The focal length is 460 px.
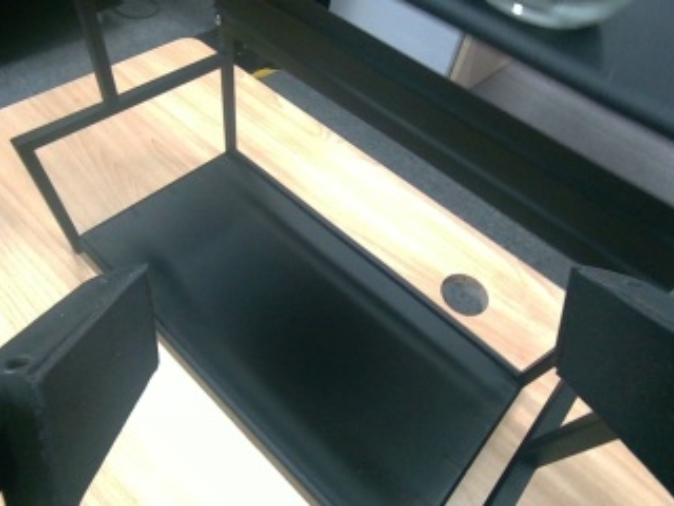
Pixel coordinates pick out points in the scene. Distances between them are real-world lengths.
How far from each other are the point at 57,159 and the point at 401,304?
395 millimetres

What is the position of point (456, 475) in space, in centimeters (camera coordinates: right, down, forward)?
(8.6, 16.2, 33.7)

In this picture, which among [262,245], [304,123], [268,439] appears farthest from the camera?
[304,123]

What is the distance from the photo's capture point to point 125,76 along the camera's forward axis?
0.581 m

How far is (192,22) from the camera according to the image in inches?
69.47

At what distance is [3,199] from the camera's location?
0.438 meters

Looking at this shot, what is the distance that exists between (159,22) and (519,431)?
1.902 meters

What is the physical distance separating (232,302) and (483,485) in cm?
24.2

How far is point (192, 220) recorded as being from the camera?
44.2 cm

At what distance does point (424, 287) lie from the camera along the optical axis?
447 millimetres

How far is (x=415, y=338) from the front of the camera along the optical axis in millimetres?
400

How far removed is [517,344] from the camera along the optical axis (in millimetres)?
423

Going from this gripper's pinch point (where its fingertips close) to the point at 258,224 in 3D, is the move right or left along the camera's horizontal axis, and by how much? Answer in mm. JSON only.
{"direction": "left", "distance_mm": 82}

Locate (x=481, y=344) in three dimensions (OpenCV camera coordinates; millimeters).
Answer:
(123, 79, 399)

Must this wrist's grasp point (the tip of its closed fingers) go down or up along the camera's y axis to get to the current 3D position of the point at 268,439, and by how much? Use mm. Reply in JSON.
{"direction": "down", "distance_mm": 129}

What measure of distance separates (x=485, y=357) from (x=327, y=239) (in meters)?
0.179

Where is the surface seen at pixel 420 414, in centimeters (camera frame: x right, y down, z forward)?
(6.5, 12.6, 36.1)

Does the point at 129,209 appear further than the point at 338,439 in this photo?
Yes

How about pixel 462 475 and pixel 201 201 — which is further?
pixel 201 201

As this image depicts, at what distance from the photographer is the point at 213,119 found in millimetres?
558

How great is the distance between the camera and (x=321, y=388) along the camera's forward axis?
1.184 feet

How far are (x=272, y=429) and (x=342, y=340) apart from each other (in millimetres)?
93

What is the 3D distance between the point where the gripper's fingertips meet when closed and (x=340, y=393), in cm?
26.9

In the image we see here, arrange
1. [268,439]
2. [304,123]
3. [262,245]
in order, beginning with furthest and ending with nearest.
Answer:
1. [304,123]
2. [262,245]
3. [268,439]

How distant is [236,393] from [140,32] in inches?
68.99

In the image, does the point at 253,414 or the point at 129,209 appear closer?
the point at 253,414

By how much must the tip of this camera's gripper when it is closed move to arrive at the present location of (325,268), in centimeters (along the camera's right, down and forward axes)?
(-1.5, 0.8, 31.8)
